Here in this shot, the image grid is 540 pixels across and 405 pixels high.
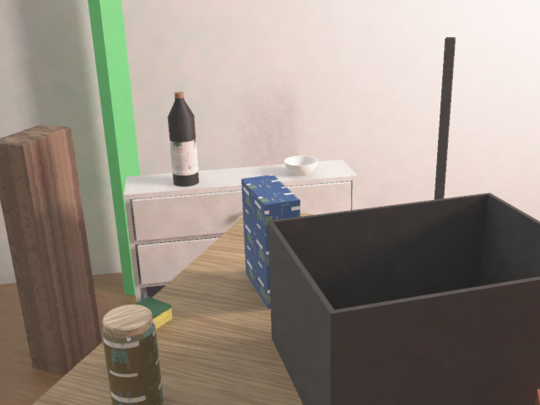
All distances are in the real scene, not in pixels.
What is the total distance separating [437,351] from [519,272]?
312 mm

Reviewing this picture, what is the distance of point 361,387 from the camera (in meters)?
0.795

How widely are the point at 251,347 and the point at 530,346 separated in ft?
1.457

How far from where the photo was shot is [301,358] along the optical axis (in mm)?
907

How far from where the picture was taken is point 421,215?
1.079 metres

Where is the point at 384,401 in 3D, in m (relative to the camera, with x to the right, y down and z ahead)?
(0.146, 0.254, 0.812)

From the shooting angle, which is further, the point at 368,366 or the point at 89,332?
the point at 89,332

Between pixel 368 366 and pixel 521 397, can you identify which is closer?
pixel 368 366

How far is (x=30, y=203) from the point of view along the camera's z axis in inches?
90.93

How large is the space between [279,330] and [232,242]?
475 mm

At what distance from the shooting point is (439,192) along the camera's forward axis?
2765mm

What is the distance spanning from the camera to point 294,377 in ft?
3.171

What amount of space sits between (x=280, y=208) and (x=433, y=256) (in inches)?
11.04

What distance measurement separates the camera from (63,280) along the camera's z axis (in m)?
2.512

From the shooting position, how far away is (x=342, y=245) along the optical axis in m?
1.061

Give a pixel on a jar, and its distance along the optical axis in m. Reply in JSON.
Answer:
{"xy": [132, 356], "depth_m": 0.869}

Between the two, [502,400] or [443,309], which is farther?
[502,400]

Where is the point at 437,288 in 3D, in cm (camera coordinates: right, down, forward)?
(30.1, 15.4, 114.0)
